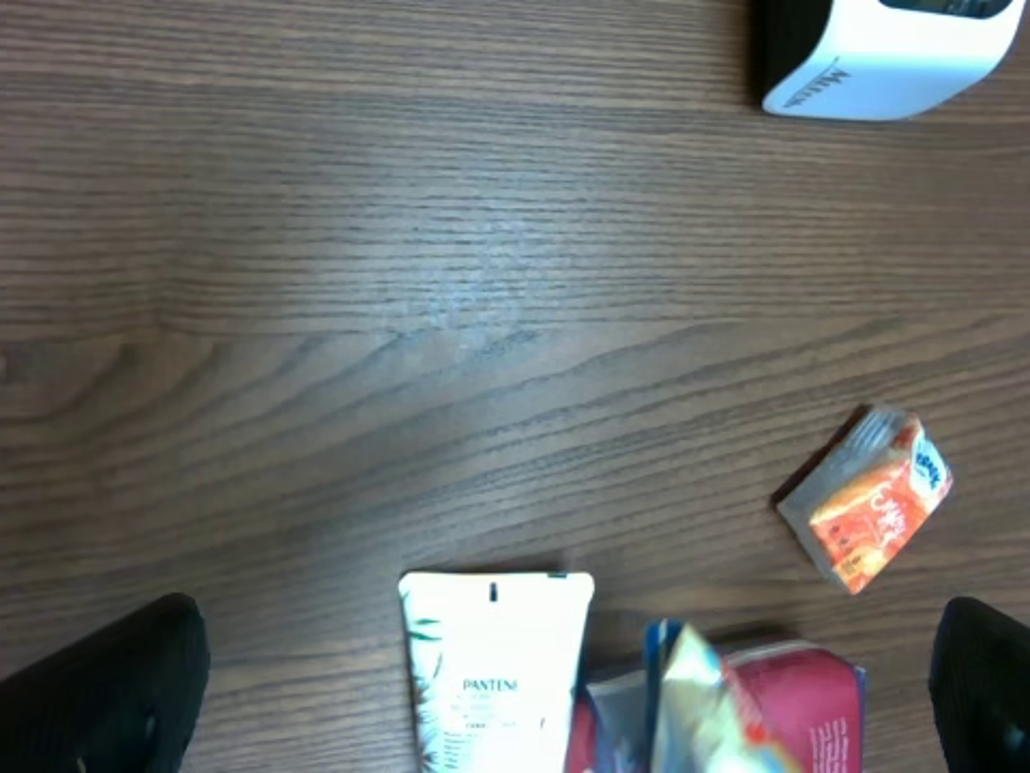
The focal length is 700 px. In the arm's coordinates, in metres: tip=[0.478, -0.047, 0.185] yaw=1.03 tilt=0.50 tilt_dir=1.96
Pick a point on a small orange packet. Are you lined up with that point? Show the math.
Small orange packet: at (867, 499)
Going straight down, the gripper lands at: (404, 443)
Gap right in the picture ~ 0.194 m
Gap up in the picture ~ -0.026 m
Picture right, in the arm's axes = (cos(yaw), sin(yaw)) = (cos(1.03), sin(1.03)) = (0.515, 0.857)
Picture up, in the arm's axes = (-sin(yaw), cos(yaw)) = (-0.857, 0.515)
Move = gap right * picture right + gap up * picture up = 0.194 * (0.515, 0.857) + (-0.026) * (-0.857, 0.515) = (0.122, 0.153) m
Target = tip + move = (0.478, -0.047) + (0.122, 0.153) = (0.600, 0.106) m
Length of the move = sqrt(0.122**2 + 0.153**2) = 0.196 m
Lined up (within 0.02 m)? 0.196 >= 0.02, so no
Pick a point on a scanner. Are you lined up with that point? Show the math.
Scanner: at (889, 50)
Going straight down, the gripper lands at: (404, 443)
Gap right in the picture ~ 0.173 m
Gap up in the picture ~ 0.151 m
Picture right, in the arm's axes = (cos(yaw), sin(yaw)) = (cos(1.03), sin(1.03)) = (0.515, 0.857)
Picture up, in the arm's axes = (-sin(yaw), cos(yaw)) = (-0.857, 0.515)
Move = gap right * picture right + gap up * picture up = 0.173 * (0.515, 0.857) + 0.151 * (-0.857, 0.515) = (-0.040, 0.226) m
Target = tip + move = (0.478, -0.047) + (-0.040, 0.226) = (0.438, 0.179) m
Length of the move = sqrt((-0.040)**2 + 0.226**2) = 0.230 m
Lined up (within 0.02 m)? 0.230 >= 0.02, so no
